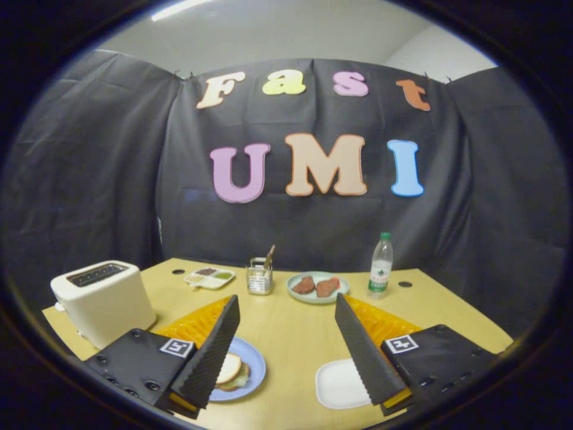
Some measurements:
The distance from the camera to the point at x=274, y=100 is 88.3 cm.
Along the camera's viewing axis, the point at x=249, y=187 is 91.5 cm out.
Ranking the point at x=293, y=194 and the point at x=270, y=288 by depth, the farther comes out as the point at x=293, y=194.
